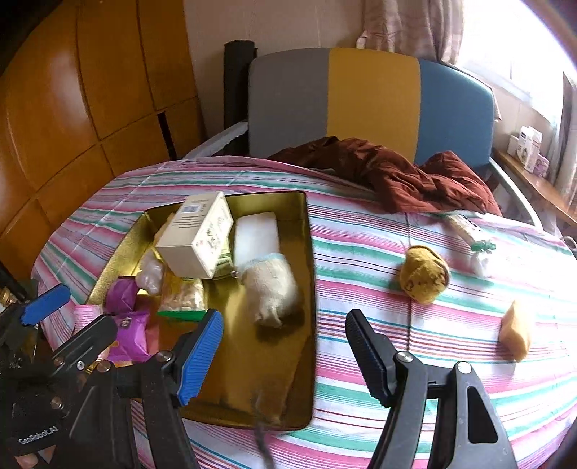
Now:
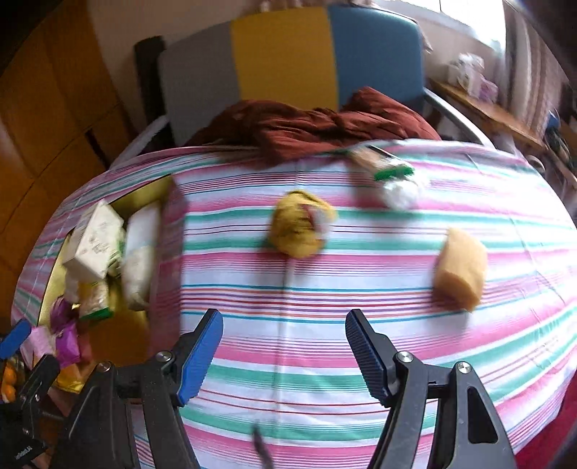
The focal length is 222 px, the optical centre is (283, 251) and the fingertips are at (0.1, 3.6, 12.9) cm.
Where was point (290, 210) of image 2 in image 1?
[431, 264]
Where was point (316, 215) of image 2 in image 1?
[448, 273]
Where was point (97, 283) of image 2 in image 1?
[194, 280]
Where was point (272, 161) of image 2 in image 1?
[387, 208]
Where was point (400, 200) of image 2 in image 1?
[485, 269]
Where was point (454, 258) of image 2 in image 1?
[517, 321]
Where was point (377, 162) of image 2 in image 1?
[471, 233]
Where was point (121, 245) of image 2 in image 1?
[230, 246]
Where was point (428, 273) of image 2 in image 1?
[496, 330]
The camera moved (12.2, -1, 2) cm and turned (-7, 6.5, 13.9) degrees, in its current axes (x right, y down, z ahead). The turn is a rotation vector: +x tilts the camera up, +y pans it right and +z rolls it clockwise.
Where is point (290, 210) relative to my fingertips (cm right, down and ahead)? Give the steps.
Same point in image 1: (431, 264)
Lens distortion: too large to triangulate
Estimated depth ≈ 19.4 cm
Right of the camera = (x - centre x) · depth / focal length = (290 - 283) · 19.4 / 222 = 0.6 cm
Down from the camera = (y - centre y) · depth / focal length = (210 - 251) · 19.4 / 222 = -3.6 cm
From the fingertips = (right, down, depth) - fingertips = (0.6, -3.6, 19.4) - (0.1, 3.6, 12.9) = (0.5, -7.2, 6.5) cm
Would the fingertips close on that exact spot? no
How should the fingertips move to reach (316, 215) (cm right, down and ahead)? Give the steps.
Same point in image 1: (448, 273)
Lens distortion: too large to triangulate
Estimated depth ≈ 18.2 cm
Right of the camera = (x - centre x) · depth / focal length = (316 - 283) · 18.2 / 222 = 2.7 cm
Down from the camera = (y - centre y) · depth / focal length = (215 - 251) · 18.2 / 222 = -3.0 cm
From the fingertips = (right, down, depth) - fingertips = (2.7, -3.0, 18.2) - (0.1, 3.6, 12.9) = (2.6, -6.6, 5.3) cm
Would the fingertips close on that exact spot? no
